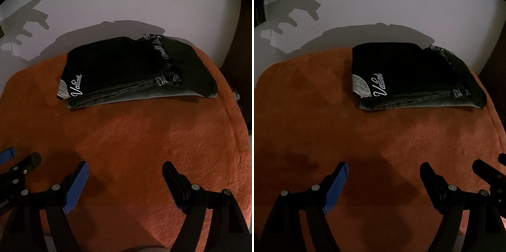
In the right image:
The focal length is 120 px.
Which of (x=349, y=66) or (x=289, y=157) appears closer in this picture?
(x=289, y=157)

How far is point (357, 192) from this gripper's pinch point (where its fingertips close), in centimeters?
19.4

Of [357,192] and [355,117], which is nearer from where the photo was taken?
[357,192]

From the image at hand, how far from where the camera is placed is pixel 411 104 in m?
0.370

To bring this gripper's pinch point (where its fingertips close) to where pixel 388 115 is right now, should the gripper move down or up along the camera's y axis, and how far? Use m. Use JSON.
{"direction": "up", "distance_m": 0.074}

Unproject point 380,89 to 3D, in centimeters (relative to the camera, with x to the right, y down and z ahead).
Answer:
(0.2, -10.1, 32.5)

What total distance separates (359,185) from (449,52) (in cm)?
68.1

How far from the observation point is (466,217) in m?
0.215

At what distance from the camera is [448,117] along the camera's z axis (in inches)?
14.68

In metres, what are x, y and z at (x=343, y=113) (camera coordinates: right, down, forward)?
(-0.115, -0.040, 0.369)

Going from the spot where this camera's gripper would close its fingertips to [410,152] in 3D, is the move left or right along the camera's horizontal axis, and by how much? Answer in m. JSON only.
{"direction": "right", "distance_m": 0.082}

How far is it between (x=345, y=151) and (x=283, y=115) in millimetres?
315

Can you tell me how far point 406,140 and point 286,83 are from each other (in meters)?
0.631

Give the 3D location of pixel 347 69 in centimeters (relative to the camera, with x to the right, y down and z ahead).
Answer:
(-14.7, -25.5, 47.9)

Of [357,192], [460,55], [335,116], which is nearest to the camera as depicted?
[357,192]

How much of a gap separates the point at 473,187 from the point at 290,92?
812mm

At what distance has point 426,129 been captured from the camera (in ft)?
1.148

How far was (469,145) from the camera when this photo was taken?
0.325 meters

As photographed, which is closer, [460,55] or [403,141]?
[403,141]

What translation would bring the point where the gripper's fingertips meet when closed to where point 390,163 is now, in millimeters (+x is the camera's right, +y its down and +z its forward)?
(22, 57, 173)

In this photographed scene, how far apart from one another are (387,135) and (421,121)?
0.397 ft

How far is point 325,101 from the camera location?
1.285 feet

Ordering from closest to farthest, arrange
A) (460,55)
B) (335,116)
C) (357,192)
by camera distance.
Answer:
(357,192), (335,116), (460,55)

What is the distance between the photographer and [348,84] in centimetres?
43.3

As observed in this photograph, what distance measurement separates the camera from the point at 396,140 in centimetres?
33.1

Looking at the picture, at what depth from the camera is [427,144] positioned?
32.8 cm

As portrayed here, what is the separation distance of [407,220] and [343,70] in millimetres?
595
